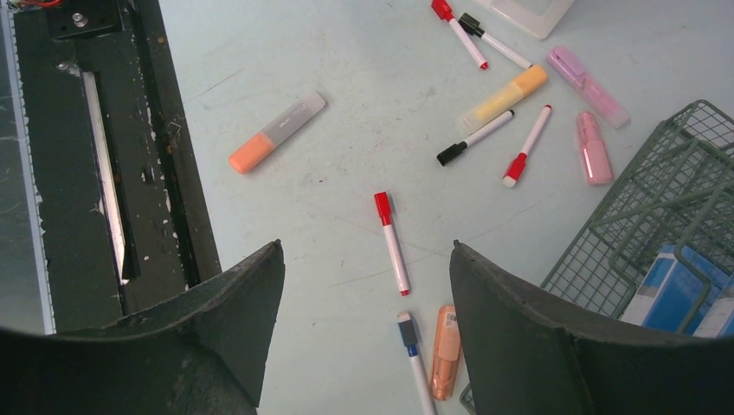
Operator: If this photo were rotated 180 degrees, which would then sit nearer the top edge, the yellow highlighter seen at column 528, row 81 or the orange highlighter seen at column 447, row 346?
Robot: The orange highlighter.
Operator: Should a hand pushing the yellow highlighter seen at column 528, row 81 toward the gripper rest on its left side, camera's view?
Robot: No.
Operator: If someone viewed this photo upside down, would the yellow highlighter seen at column 528, row 81 look higher than the orange highlighter seen at column 447, row 346 to them?
Robot: No.
Operator: To push the yellow highlighter seen at column 528, row 81 toward the gripper, which side of it should your hand go on, right or left, as seen from the camera?
Robot: Right.
